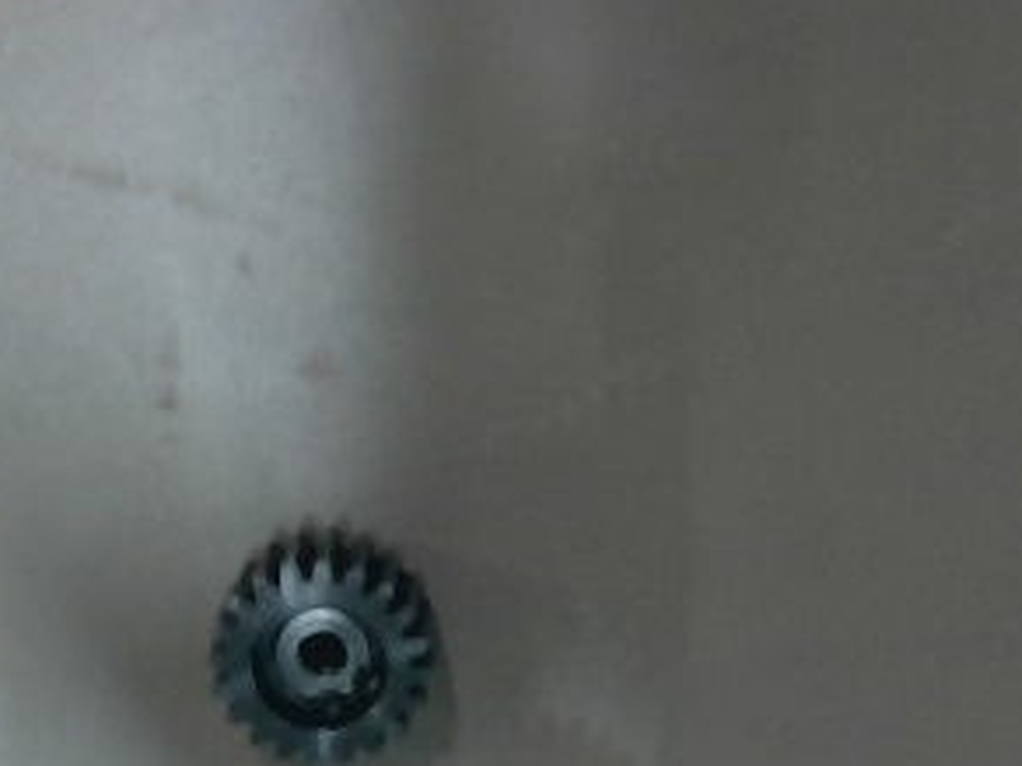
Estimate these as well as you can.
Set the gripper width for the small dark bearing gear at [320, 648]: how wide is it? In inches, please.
It's about 0.8 inches across.
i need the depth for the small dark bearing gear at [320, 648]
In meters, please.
It's roughly 0.163 meters from the lens.
